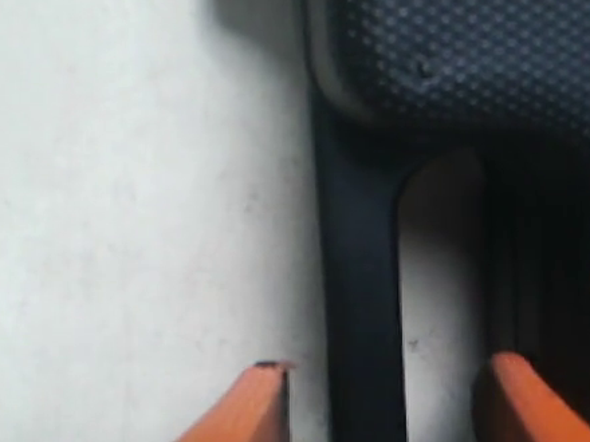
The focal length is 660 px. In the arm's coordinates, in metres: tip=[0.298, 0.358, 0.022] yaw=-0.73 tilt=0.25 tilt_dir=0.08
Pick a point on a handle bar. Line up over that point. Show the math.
Handle bar: at (361, 273)
Spot straight below the gripper: (389, 404)
Offset right in the picture ≈ -0.006 m
Offset up in the picture ≈ 0.024 m
Picture right, in the arm's axes = (cos(yaw), sin(yaw)) = (cos(-0.73), sin(-0.73)) = (0.745, -0.667)
Picture up, in the arm's axes = (-sin(yaw), cos(yaw)) = (0.667, 0.745)
Move = offset right × picture right + offset up × picture up = -0.006 × (0.745, -0.667) + 0.024 × (0.667, 0.745) = (0.012, 0.022) m
Target = tip + move = (0.298, 0.358) + (0.012, 0.022) = (0.310, 0.380) m
Length of the move = √(0.012² + 0.022²) = 0.025 m
Already lined up (within 0.02 m)? 0.025 ≥ 0.02, so no
